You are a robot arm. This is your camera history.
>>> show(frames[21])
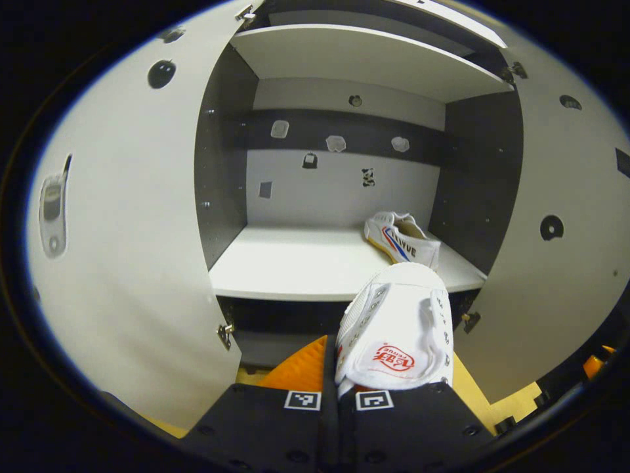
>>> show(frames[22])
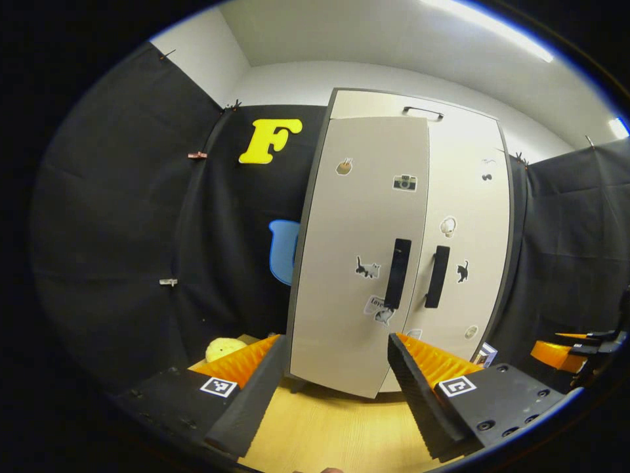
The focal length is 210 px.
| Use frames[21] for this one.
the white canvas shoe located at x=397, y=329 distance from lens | 105 mm |
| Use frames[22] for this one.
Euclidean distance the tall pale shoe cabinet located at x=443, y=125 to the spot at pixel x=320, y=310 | 585 mm |
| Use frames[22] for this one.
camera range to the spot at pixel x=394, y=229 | 343 mm |
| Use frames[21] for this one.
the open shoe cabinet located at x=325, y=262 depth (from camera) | 343 mm |
